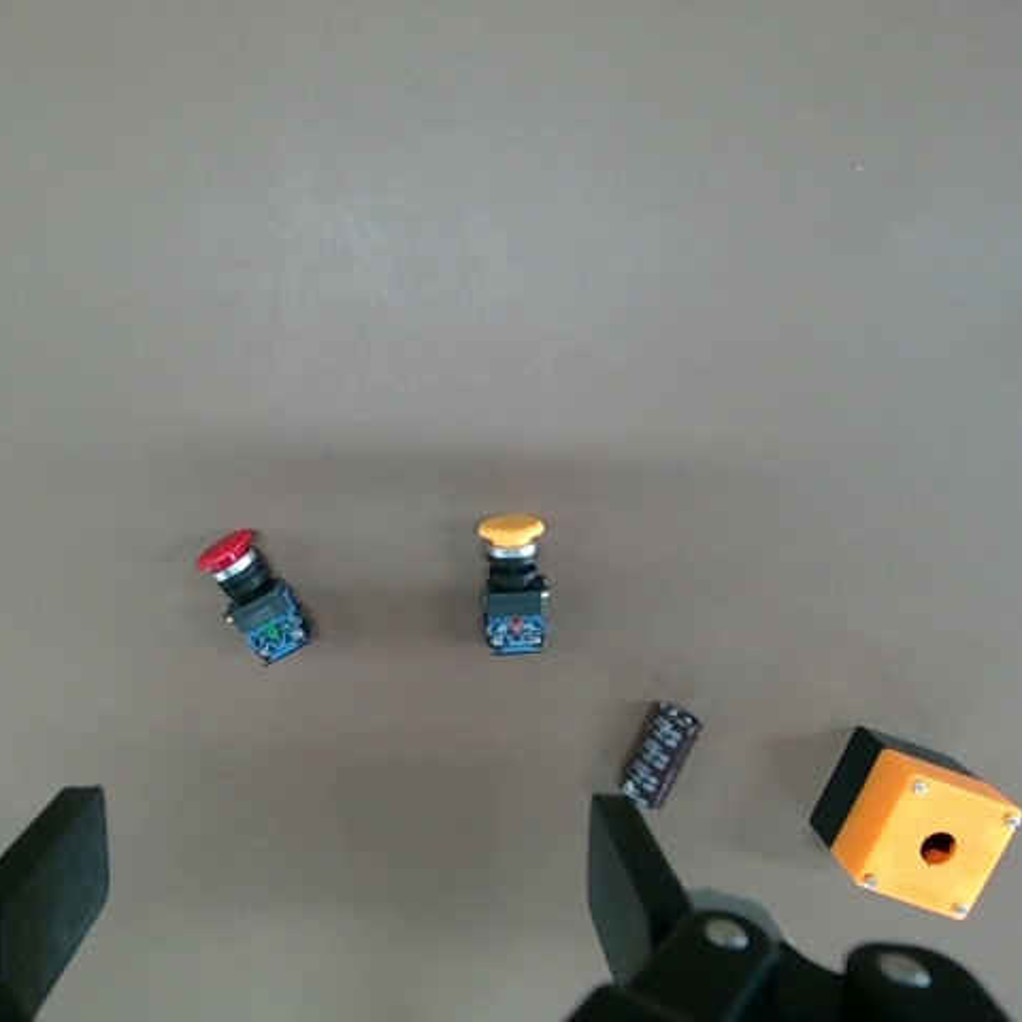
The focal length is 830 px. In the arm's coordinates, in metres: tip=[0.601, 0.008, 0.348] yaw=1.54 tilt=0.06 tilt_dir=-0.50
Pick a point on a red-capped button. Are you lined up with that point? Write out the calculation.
Red-capped button: pixel (237, 544)
Where the gripper would land: (402, 514)
Offset right in the picture ≈ -0.098 m
Offset up in the picture ≈ -0.013 m
Picture right, in the arm's axes = (cos(yaw), sin(yaw)) = (cos(1.54), sin(1.54)) = (0.031, 1.000)
Picture up, in the arm's axes = (-sin(yaw), cos(yaw)) = (-1.000, 0.031)
Move = offset right × picture right + offset up × picture up = -0.098 × (0.031, 1.000) + (-0.013) × (-1.000, 0.031) = (0.010, -0.098) m
New position = tip + move = (0.601, 0.008) + (0.010, -0.098) = (0.611, -0.090) m
Distance to move = √(0.010² + (-0.098)²) = 0.099 m
Lined up (within 0.02 m)? 0.099 ≥ 0.02, so no
